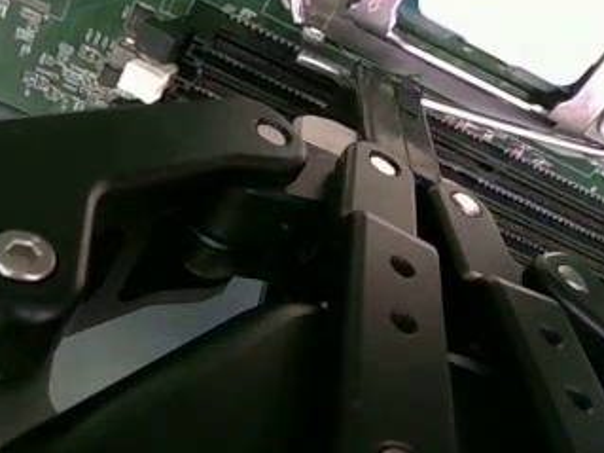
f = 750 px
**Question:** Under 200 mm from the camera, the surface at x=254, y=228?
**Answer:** yes

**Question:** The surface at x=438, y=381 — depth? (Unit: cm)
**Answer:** It's about 7.7 cm away.

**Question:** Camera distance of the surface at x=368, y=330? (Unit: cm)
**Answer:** Close to 7.9 cm.

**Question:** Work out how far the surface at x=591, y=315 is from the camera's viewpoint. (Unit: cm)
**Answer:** That's 11.0 cm.

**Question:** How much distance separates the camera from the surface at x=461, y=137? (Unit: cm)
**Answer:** Roughly 16.9 cm from the viewpoint.

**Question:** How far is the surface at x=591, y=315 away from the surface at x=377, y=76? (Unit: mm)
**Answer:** Looks like 66 mm.

